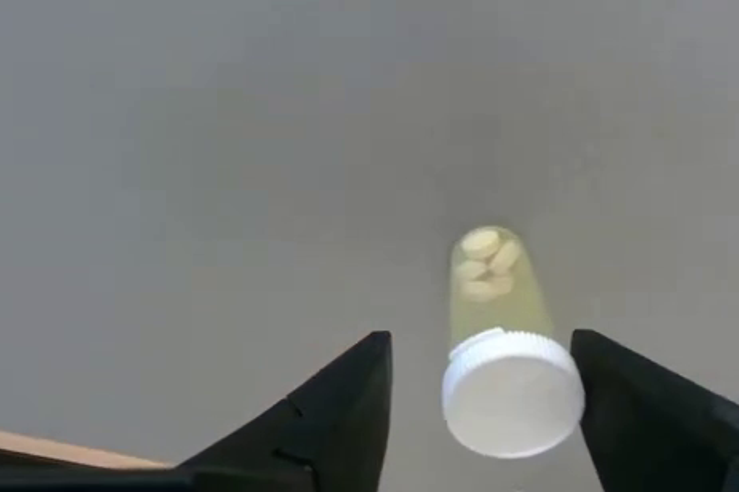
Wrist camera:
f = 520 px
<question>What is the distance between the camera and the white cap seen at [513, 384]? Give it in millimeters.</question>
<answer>94mm</answer>
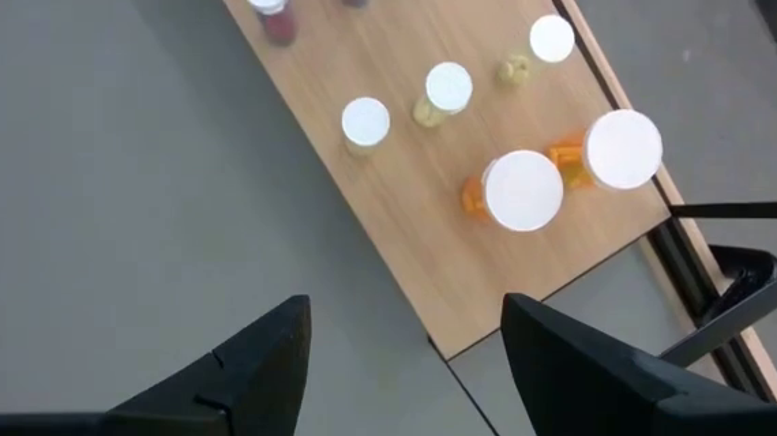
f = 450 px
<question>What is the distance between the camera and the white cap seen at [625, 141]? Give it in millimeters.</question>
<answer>247mm</answer>
